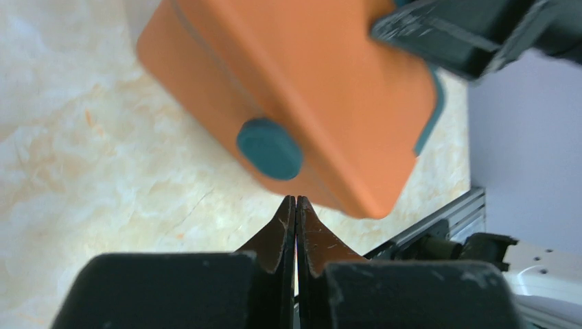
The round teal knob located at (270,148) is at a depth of 18.4 centimetres.
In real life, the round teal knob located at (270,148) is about 4.8 centimetres long.
